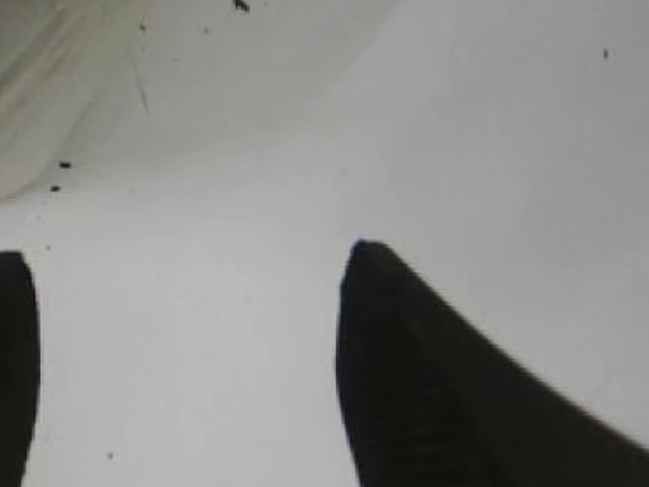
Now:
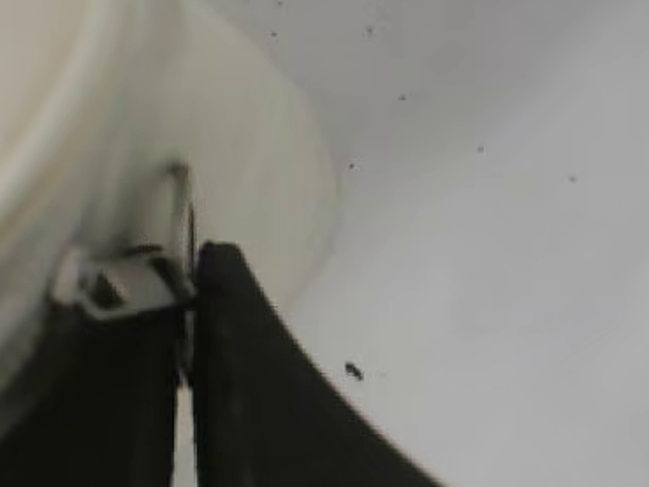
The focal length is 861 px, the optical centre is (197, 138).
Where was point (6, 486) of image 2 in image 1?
on the gripper
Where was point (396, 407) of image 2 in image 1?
[315, 19]
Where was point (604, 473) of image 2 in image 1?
[472, 41]
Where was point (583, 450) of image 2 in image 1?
[456, 27]
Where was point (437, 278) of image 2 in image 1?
out of view
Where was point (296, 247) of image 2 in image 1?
out of view
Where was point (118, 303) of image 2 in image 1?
on the gripper
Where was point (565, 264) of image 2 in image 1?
out of view
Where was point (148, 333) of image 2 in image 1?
on the gripper
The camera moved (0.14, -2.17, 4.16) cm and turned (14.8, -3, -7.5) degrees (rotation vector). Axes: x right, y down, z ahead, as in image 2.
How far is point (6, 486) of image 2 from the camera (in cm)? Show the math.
In image 1: it moves with the camera, so can't triangulate
Depth ~ 6.8 cm
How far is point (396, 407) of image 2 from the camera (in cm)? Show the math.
In image 1: (315, 19)
Lens distortion: small
With the camera's turn undone = (315, 19) rotated by (-14.8, 3, 7.5) degrees = (361, 262)
Parallax in y = 262 - 407 = -145 px
Pixels from centre = 262 - 138 = 124 px
Depth = (focal length * move down - pixels from centre * move ahead) / parallax = (861 * (-2.17) - 124 * 4.16) / (-145) = (-1868.37 - 515.84) / (-145) = -2384.21 / (-145) = 16.4 cm
